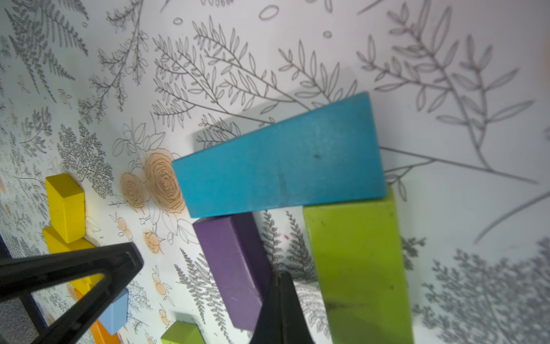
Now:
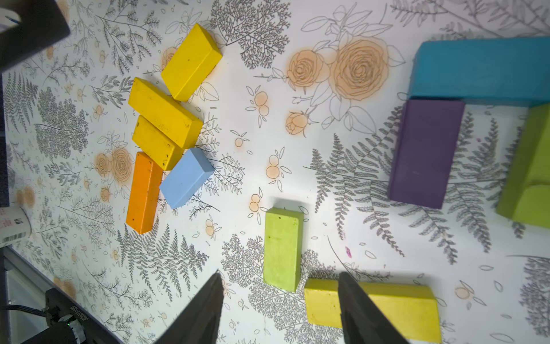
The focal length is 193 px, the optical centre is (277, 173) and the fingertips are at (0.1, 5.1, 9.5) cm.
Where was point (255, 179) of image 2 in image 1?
[154, 296]
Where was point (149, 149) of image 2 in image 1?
[76, 287]
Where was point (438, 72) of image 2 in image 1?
[197, 191]
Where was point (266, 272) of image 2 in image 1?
out of view
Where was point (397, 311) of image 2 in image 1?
out of view
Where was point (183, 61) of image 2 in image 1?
[55, 212]
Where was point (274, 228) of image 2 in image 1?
out of view
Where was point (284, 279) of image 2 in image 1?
out of view
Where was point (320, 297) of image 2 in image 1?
out of view
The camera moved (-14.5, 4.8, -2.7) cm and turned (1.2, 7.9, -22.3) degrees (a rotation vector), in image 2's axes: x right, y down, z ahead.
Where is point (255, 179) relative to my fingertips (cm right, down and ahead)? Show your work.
Same point in image 1: (154, 296)
Lens distortion: small
With the camera's turn undone = (154, 296) rotated by (-1.2, -7.9, 22.3) degrees = (66, 248)
Shift in x = 66 - 255 = -189 px
Pixels from centre = 66 - 277 = -211 px
Depth = (focal length * move right - pixels from centre * move ahead) / shift = (193 * (-14.5) - (-211) * (-2.7)) / (-189) = (-2798.5 - 569.7) / (-189) = -3368.2 / (-189) = 17.8 cm
Right of the camera = (x - centre x) * depth / focal length = (255 - 277) * 17.8 / 193 = -2.0 cm
Down from the camera = (y - centre y) * depth / focal length = (179 - 173) * 17.8 / 193 = 0.6 cm
From the fingertips = (right, down, depth) - fingertips = (-2.0, 0.6, 17.8) - (0.1, 5.1, 9.5) = (-2.1, -4.5, 8.3) cm
Between the fingers? no
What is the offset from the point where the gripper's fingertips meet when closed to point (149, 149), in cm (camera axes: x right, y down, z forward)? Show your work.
Same point in image 1: (76, 287)
Lens distortion: small
With the camera's turn undone = (76, 287) rotated by (-1.2, -7.9, 22.3) degrees = (-30, 207)
Shift in x = -30 - 149 = -179 px
Pixels from centre = -30 - 277 = -307 px
Depth = (focal length * move right - pixels from centre * move ahead) / shift = (193 * (-14.5) - (-307) * (-2.7)) / (-179) = (-2798.5 - 828.9) / (-179) = -3627.4 / (-179) = 20.3 cm
Right of the camera: about -13.5 cm
Down from the camera: about -2.3 cm
From the fingertips = (right, down, depth) - fingertips = (-13.5, -2.3, 20.3) - (0.1, 5.1, 9.5) = (-13.6, -7.4, 10.8) cm
Between the fingers? no
